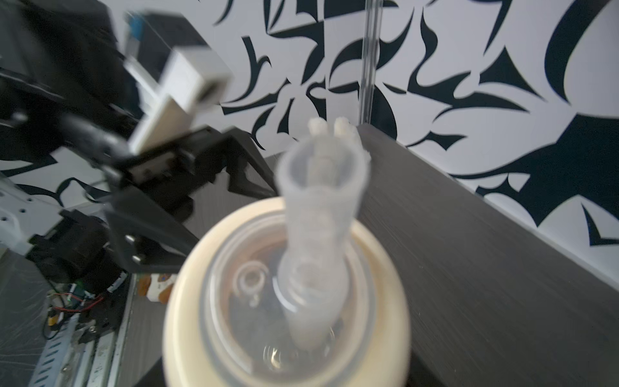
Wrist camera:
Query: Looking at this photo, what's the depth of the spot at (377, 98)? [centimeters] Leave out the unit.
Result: 71
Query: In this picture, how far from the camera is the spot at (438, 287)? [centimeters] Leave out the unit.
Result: 34
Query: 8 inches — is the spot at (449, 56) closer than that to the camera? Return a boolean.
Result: false
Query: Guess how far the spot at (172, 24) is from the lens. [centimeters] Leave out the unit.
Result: 12
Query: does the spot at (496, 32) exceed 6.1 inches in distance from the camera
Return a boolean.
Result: true
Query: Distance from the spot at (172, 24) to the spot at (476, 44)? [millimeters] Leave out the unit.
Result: 538
